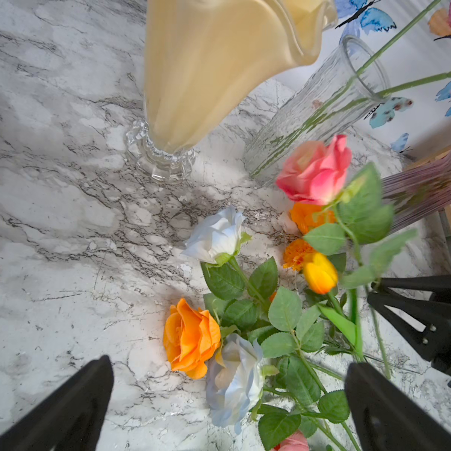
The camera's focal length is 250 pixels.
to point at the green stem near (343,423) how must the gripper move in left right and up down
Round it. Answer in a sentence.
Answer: Lining up the fingers on the green stem near (343,423) means moving them 15 cm right and 26 cm down.
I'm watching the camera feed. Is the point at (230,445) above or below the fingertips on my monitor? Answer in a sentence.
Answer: The point at (230,445) appears below the fingertips in the photo.
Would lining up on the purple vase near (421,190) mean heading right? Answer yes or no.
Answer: yes
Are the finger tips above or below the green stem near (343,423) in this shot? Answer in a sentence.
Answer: In the shot, the finger tips are above the green stem near (343,423).
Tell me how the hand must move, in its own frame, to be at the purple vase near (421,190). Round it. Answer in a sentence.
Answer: In the end effector's own frame, reaching the purple vase near (421,190) takes a move of 28 cm right, 3 cm down and 29 cm forward.
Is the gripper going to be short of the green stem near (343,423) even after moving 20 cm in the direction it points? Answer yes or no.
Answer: no
